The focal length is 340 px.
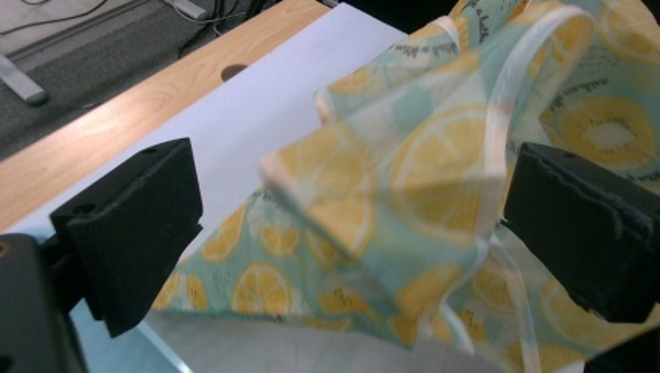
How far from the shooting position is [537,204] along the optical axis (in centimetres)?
8.1

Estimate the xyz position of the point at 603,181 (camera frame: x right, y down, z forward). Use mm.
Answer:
(56, -1, 69)

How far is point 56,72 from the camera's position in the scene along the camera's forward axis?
1.261m

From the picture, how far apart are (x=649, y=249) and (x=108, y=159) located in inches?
17.83

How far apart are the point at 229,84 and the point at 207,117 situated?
6.9 centimetres

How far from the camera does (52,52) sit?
1315mm

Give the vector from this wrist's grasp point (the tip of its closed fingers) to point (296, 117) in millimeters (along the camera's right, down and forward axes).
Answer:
(-47, -84, 324)

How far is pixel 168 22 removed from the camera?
1.516 m

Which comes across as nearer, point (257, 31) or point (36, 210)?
point (36, 210)

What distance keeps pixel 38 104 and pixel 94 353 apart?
4.223 ft

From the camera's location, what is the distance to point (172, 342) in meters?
0.274

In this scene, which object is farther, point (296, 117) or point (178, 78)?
point (178, 78)

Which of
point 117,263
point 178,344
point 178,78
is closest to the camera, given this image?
point 117,263

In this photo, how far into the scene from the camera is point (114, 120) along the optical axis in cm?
41.7

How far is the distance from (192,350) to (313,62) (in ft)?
1.313

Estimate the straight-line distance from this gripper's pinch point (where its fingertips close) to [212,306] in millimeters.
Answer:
185

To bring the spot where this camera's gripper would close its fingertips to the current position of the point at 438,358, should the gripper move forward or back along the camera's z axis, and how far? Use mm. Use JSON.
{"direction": "forward", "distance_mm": 182}

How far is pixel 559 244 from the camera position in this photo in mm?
75

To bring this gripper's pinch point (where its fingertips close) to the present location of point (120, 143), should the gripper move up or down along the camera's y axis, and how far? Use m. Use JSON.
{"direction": "up", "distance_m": 0.046}

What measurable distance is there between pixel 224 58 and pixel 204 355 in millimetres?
411

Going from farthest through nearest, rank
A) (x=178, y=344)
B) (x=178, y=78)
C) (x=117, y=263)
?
(x=178, y=78)
(x=178, y=344)
(x=117, y=263)

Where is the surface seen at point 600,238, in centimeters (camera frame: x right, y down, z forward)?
(5.2, 1.0, 6.4)

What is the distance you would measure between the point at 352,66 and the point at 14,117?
1.253m

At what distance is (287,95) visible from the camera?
453mm

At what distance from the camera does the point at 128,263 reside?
0.066 m

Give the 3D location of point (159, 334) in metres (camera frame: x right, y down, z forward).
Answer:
(-0.141, 0.122, 0.277)
